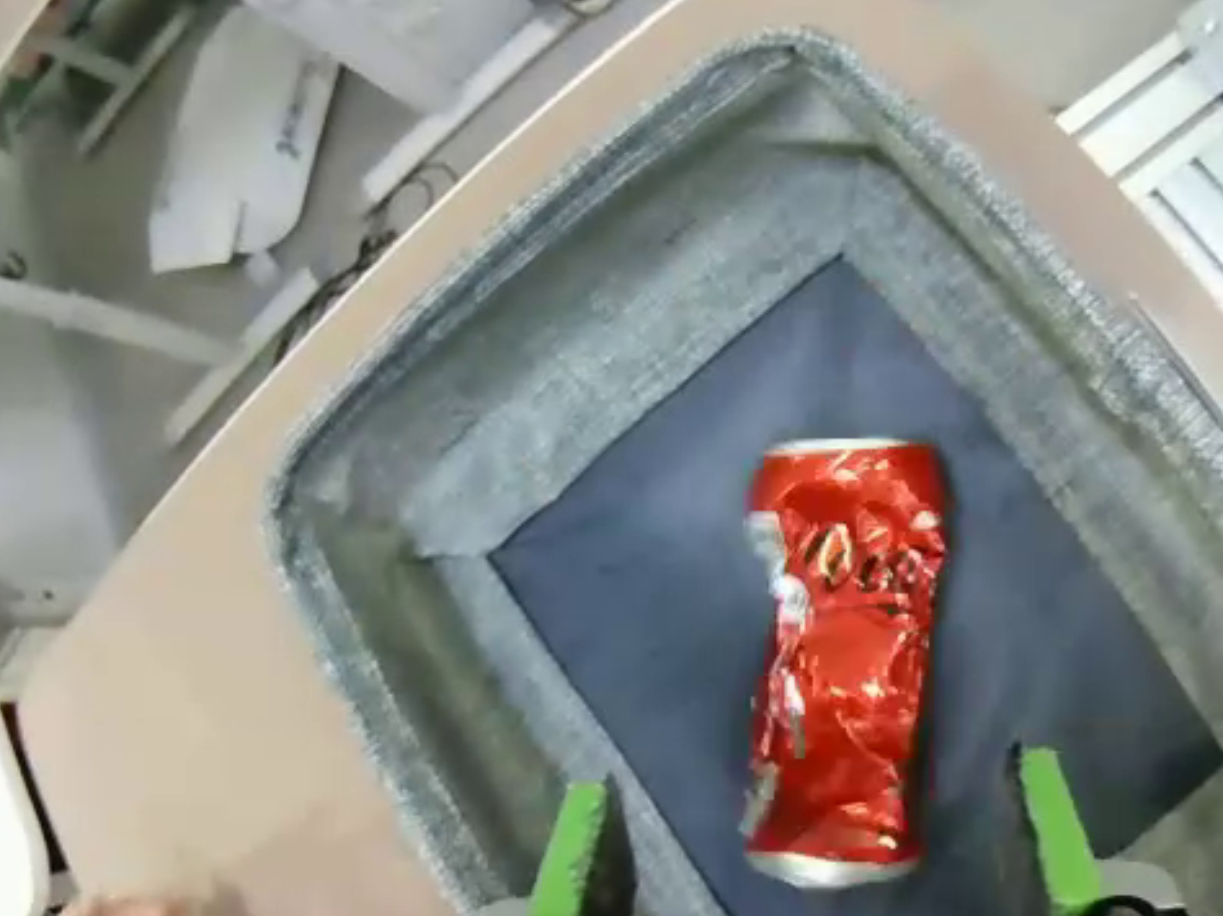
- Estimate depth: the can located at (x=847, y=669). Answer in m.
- 0.25 m
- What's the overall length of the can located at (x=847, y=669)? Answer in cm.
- 12 cm
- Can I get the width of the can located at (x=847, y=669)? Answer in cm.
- 5 cm
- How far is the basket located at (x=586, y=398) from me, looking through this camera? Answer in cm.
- 31 cm
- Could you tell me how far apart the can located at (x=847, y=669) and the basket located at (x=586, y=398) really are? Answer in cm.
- 13 cm
